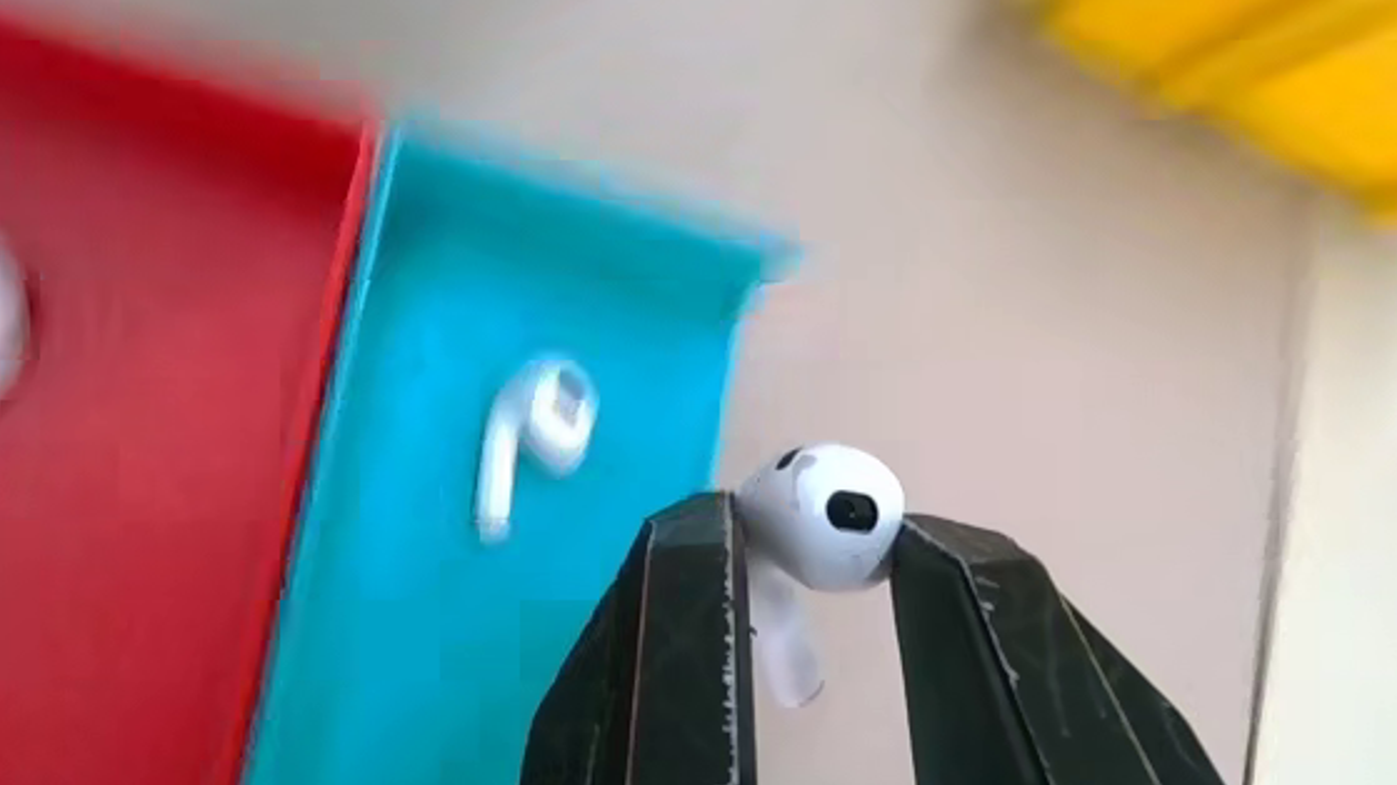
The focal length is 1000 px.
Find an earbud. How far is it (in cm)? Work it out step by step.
Position in the image: (546, 411)
Edges: (485, 437), (578, 465)
Size in the image = √((578 − 485)² + (465 − 437)²) = 97 px
Actual size ≈ 1.7 cm
Distance from the camera = focal length × actual size ÷ size in the image = 1000 × 1.7 ÷ 97 = 17.5 cm
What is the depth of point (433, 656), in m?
0.176
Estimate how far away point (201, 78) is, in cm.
14.1
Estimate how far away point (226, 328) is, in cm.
16.7
